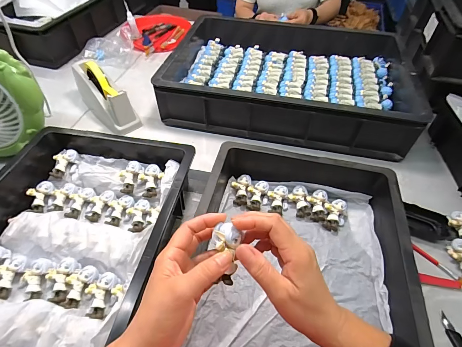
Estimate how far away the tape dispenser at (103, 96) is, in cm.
68.3
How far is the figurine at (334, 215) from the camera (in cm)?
50.4
